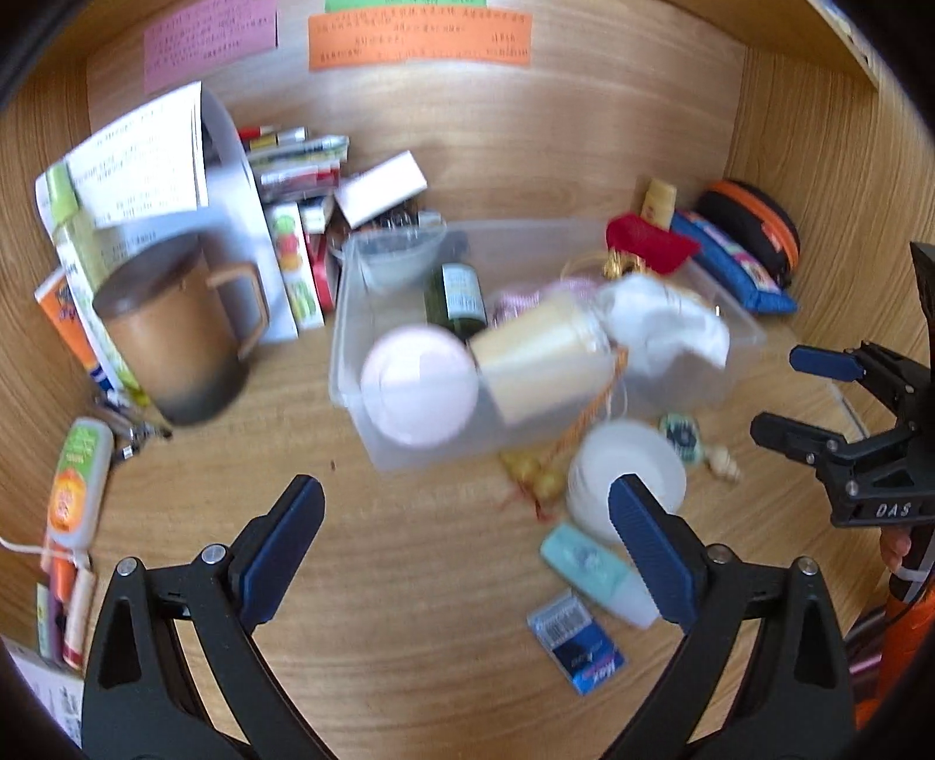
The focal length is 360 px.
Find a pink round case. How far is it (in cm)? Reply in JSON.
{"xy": [418, 383], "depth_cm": 14.5}
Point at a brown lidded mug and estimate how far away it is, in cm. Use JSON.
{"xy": [176, 328], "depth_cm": 15.9}
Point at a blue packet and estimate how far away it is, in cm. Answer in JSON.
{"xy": [576, 641], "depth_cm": 12.5}
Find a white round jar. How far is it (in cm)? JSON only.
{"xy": [620, 462], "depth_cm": 17.0}
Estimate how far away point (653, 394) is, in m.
0.195
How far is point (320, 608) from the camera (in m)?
0.139
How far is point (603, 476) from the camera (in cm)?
16.4
